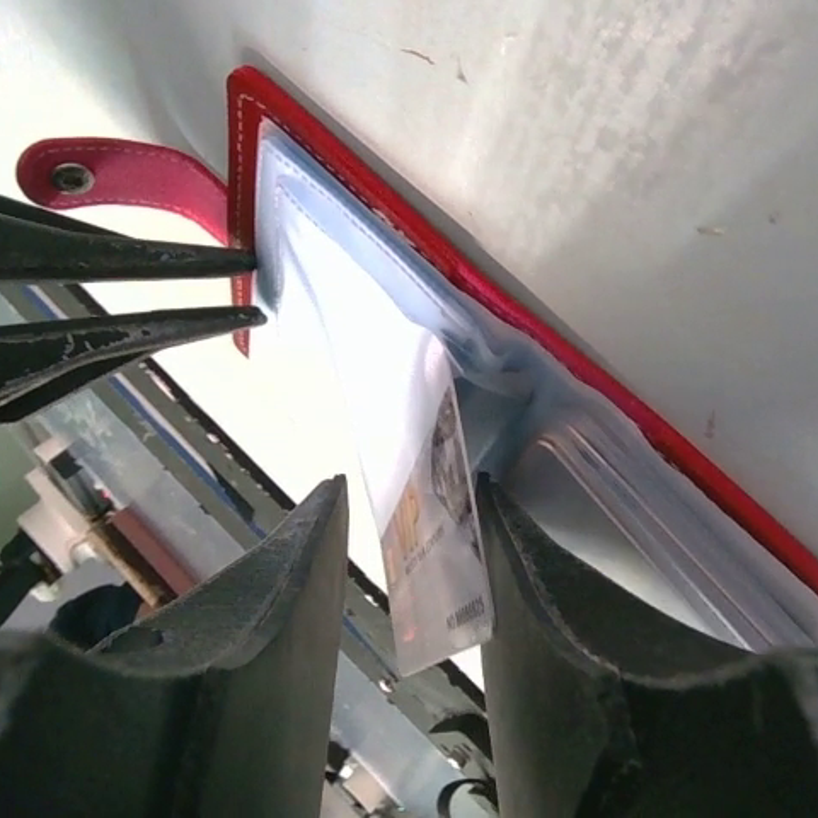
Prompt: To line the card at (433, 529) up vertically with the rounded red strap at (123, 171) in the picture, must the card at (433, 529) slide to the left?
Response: Yes

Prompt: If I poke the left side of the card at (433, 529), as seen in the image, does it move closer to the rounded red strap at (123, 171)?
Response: No

